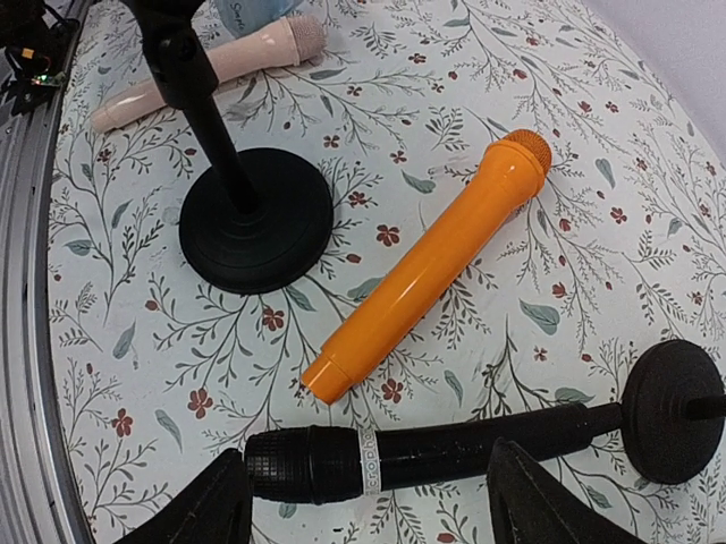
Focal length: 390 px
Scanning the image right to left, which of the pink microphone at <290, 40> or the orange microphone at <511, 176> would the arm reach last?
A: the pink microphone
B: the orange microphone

A

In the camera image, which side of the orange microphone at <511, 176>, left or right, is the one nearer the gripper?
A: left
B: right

A

